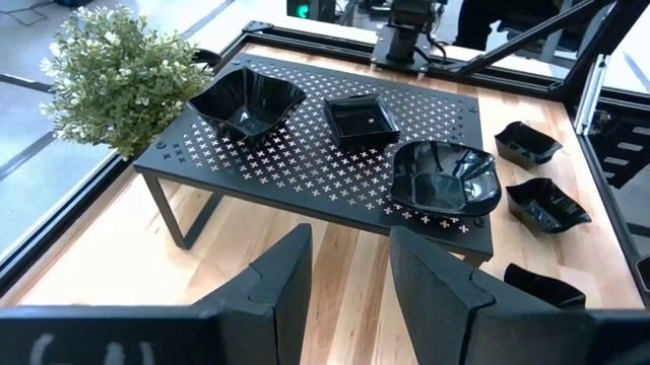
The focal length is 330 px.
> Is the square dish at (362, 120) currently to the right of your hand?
yep
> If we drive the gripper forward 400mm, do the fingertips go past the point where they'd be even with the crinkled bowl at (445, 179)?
yep
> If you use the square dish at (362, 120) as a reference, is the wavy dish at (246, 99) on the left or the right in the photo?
left
